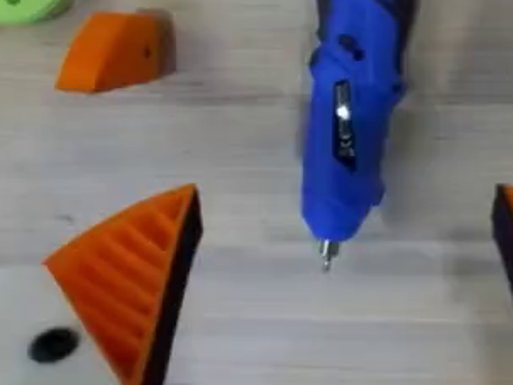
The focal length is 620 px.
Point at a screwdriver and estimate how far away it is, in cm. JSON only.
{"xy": [359, 46], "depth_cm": 33.4}
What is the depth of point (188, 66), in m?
0.383
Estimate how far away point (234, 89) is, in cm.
38.5
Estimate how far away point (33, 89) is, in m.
0.394
